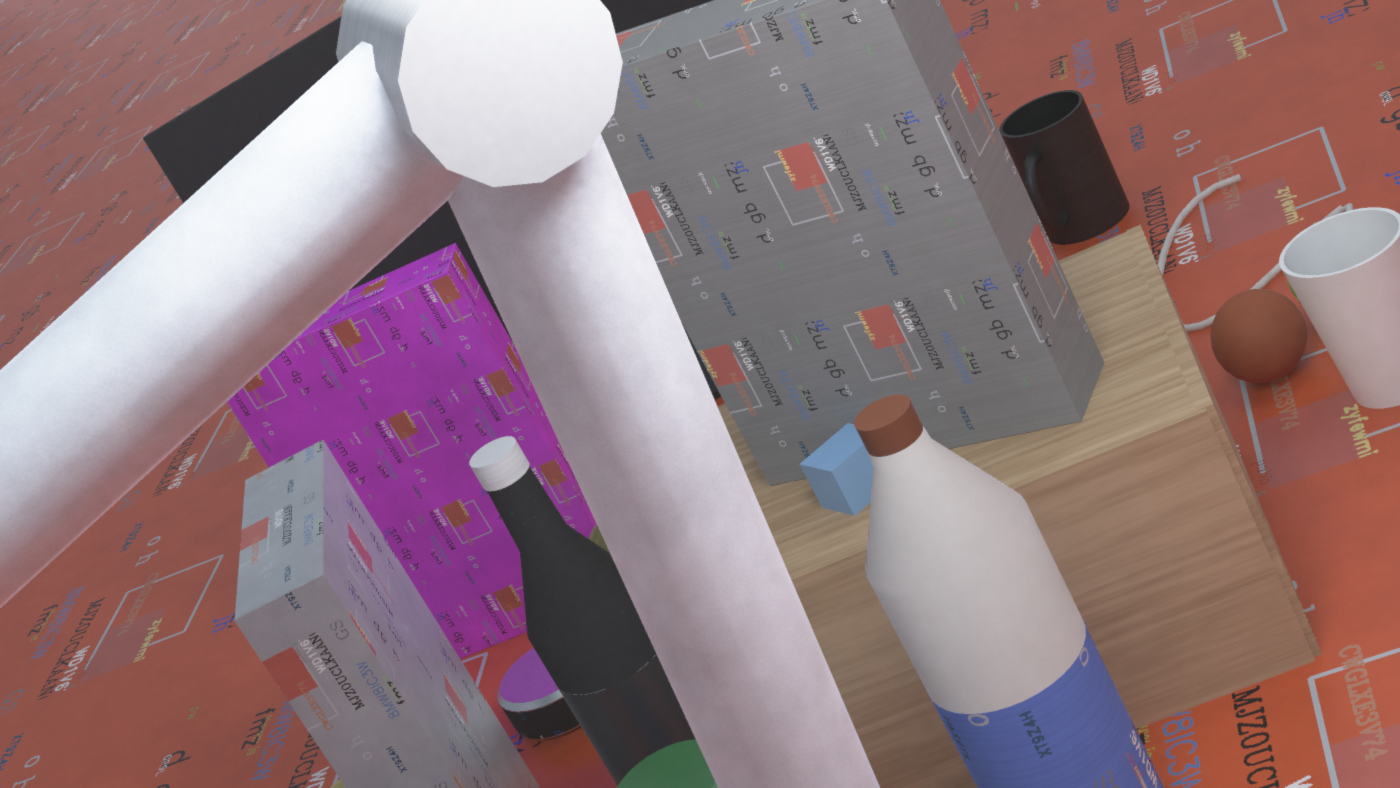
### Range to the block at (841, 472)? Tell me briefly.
The camera sees the block at (841, 472) at a depth of 1.35 meters.

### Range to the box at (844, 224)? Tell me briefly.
The camera sees the box at (844, 224) at a depth of 1.31 meters.

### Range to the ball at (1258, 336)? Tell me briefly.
The camera sees the ball at (1258, 336) at a depth of 1.60 meters.

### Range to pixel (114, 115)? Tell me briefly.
The camera sees pixel (114, 115) at a depth of 4.23 meters.

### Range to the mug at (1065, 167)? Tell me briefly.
The camera sees the mug at (1065, 167) at a depth of 1.93 meters.

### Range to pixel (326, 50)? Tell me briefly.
The camera sees pixel (326, 50) at a depth of 1.91 meters.

